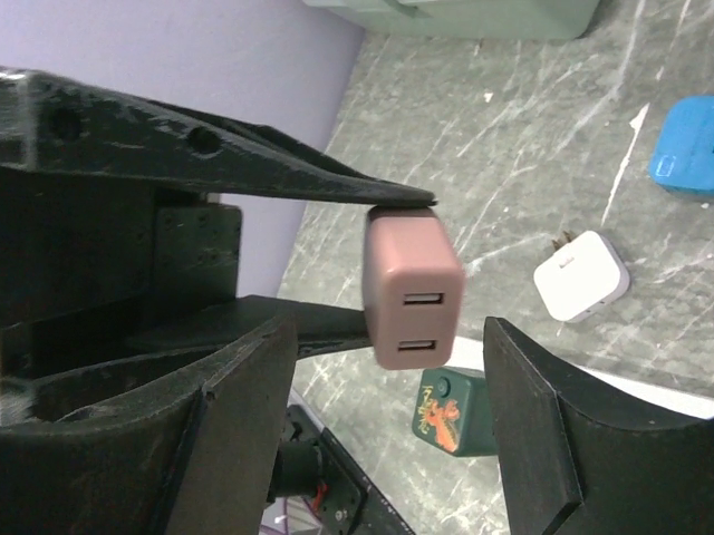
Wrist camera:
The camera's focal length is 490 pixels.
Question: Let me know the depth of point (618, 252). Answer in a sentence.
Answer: The camera is separated from point (618, 252) by 351 millimeters.

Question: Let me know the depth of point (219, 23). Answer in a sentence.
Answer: The camera is separated from point (219, 23) by 681 millimeters.

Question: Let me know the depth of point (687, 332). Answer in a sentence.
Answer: The camera is separated from point (687, 332) by 300 millimeters.

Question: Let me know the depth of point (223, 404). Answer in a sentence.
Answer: The camera is separated from point (223, 404) by 95 millimeters.

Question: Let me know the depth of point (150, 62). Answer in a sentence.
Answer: The camera is separated from point (150, 62) by 659 millimeters.

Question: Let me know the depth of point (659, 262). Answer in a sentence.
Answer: The camera is separated from point (659, 262) by 323 millimeters.

